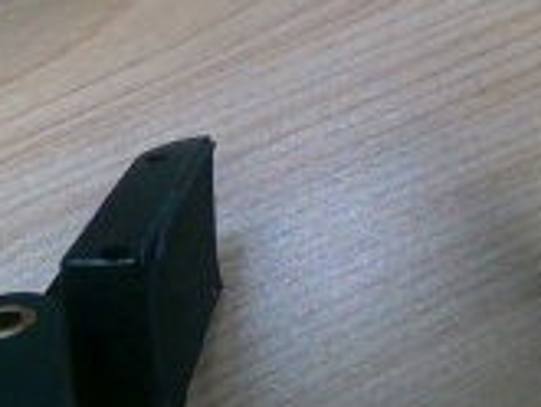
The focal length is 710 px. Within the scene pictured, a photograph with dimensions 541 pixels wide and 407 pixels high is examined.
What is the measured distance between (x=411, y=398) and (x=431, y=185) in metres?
0.034

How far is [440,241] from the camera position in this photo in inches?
4.34

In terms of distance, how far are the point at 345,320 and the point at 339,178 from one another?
0.94 inches

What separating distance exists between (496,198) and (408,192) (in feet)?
0.047

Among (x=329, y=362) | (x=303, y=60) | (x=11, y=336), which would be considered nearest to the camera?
(x=11, y=336)

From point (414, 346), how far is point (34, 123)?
7.4 cm

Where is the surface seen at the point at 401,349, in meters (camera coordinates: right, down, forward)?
(0.019, 0.021, 0.103)

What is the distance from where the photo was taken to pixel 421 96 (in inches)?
4.82

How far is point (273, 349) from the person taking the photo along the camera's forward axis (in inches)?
4.11

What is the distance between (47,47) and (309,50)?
0.049 metres

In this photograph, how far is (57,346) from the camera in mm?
63

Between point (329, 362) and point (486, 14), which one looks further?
point (486, 14)

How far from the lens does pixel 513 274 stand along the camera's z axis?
10.7cm

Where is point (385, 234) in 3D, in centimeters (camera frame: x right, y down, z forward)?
(1.8, 0.5, 11.1)

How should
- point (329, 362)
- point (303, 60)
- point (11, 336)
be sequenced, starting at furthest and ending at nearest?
1. point (303, 60)
2. point (329, 362)
3. point (11, 336)

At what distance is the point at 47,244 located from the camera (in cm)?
11.5

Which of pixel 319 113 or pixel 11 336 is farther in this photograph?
pixel 319 113

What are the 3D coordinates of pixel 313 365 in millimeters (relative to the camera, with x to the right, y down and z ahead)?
(6, 23, 103)

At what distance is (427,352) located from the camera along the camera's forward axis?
0.102m

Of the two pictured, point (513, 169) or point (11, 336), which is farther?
point (513, 169)

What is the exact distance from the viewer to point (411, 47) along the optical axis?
127mm

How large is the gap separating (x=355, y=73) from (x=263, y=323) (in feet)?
0.157

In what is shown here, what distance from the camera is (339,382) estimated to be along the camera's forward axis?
101mm
